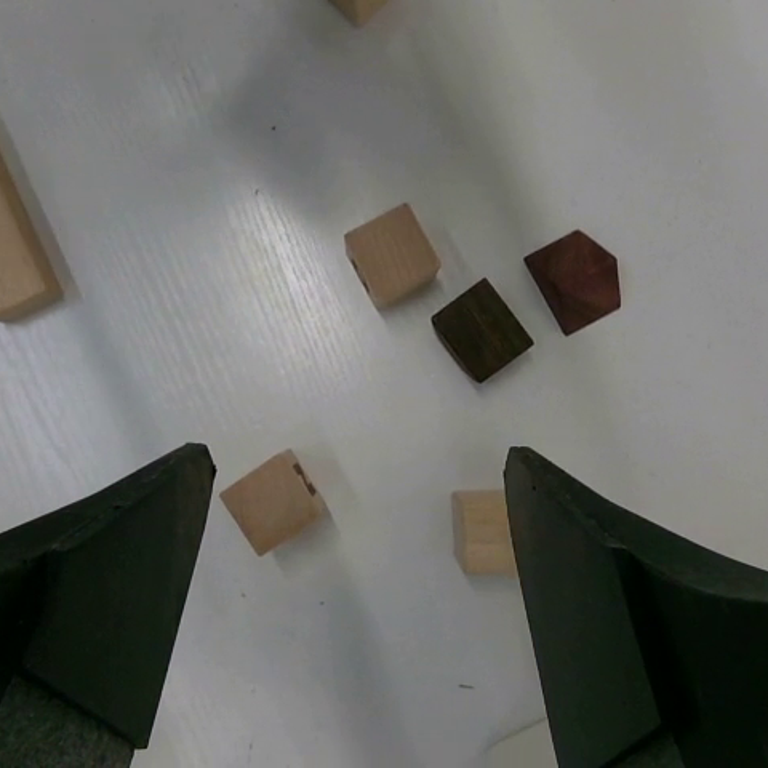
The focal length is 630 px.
To increase the gap between the dark brown rounded block at (575, 271) and the tan cube at (396, 263) by moving only the dark brown rounded block at (575, 271), do I sweep it right or left in the image?
Answer:
right
In OpenGL-style texture coordinates with v = 0 at the bottom of the image, which has the greater v, the beige cube at (485, 552) or the tan cube at (396, 263)?
Answer:
the tan cube
If this photo were printed on thin paper and held up to a light, would the dark brown rounded block at (575, 271) look to the left or right of the tan cube at (396, 263) when seen from the back?
Answer:
left
If the items were numbered upward starting from the bottom of the picture, which of the beige cube at (485, 552) or the tan cube at (396, 263) gets the larger number?
Answer:
the tan cube
